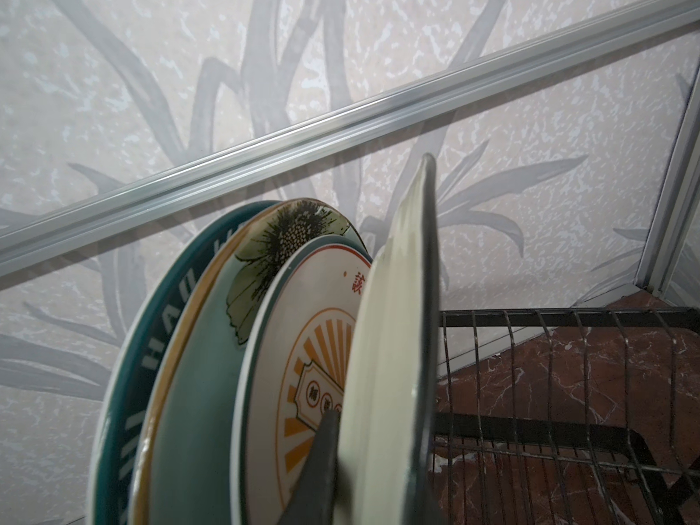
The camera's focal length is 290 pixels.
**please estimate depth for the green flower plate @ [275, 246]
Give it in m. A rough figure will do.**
0.12 meters or so.

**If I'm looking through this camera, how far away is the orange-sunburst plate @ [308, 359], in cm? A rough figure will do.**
Estimated at 13 centimeters.

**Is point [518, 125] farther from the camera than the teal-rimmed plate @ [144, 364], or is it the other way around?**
Farther: point [518, 125]

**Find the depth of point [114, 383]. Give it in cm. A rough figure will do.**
The camera is 8 centimeters from point [114, 383].

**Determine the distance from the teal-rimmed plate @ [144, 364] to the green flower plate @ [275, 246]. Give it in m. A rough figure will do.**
About 0.06 meters apart.

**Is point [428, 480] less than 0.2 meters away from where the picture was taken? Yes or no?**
yes

